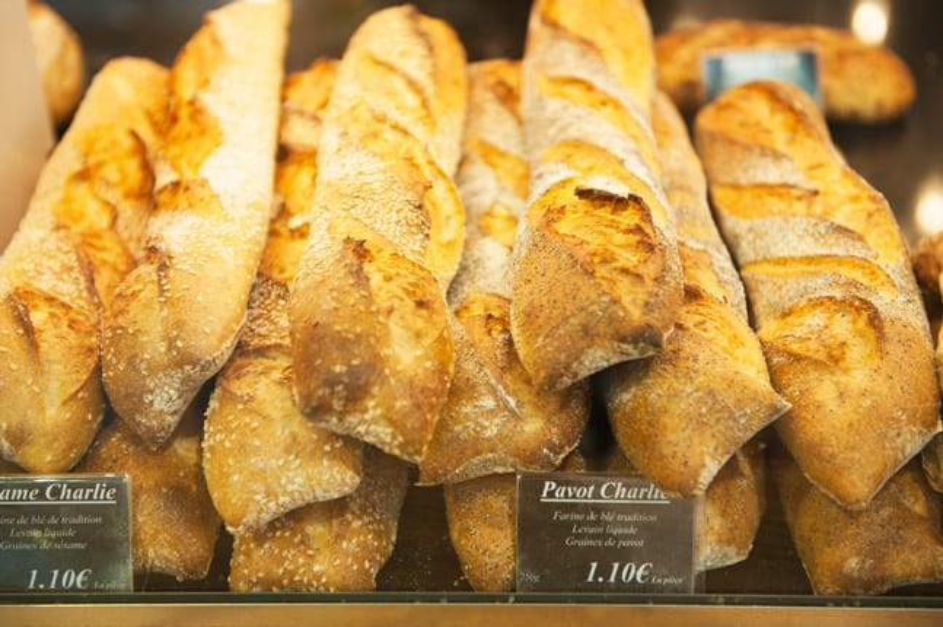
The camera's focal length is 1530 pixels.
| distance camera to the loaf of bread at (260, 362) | 0.798 m |
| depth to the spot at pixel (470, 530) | 0.783 m |
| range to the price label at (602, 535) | 0.759 m |
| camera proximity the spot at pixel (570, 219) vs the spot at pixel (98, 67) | the spot at pixel (570, 219) |
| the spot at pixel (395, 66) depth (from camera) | 0.945 m |
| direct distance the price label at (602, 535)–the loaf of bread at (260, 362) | 0.199 m |
